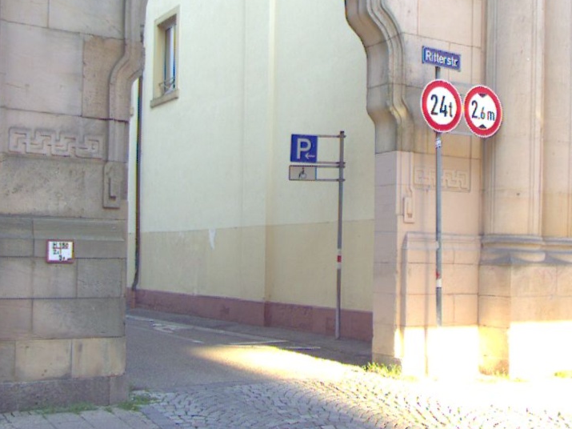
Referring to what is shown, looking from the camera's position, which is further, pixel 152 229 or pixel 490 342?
pixel 152 229

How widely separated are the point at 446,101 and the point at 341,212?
3.24 metres

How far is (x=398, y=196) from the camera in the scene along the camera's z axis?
927 centimetres

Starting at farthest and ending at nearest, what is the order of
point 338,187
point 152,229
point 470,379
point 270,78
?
point 152,229 > point 270,78 > point 338,187 > point 470,379

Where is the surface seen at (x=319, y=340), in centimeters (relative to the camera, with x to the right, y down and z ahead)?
(47, 174, 1128)

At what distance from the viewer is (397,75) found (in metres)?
9.27

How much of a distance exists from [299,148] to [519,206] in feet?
11.7

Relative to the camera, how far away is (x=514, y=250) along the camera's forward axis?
31.2 ft

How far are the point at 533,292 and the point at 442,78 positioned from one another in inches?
106

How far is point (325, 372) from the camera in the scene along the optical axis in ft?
29.0

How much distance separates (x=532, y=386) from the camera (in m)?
8.66

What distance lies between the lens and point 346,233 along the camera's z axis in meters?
12.1

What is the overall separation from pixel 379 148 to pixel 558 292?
2.86 m

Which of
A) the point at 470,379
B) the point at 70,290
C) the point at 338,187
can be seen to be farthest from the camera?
the point at 338,187

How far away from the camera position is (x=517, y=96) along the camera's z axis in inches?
380

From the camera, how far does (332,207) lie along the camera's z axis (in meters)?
12.3

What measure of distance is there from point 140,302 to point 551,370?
1111 cm

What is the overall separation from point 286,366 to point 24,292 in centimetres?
334

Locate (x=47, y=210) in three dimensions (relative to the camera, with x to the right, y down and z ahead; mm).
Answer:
(-2159, -33, 7014)

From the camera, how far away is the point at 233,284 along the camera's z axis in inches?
585

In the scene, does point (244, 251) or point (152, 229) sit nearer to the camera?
point (244, 251)

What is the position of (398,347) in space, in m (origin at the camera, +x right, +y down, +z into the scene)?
(1.29, 1.48, 9.14)

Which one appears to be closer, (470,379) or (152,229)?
(470,379)
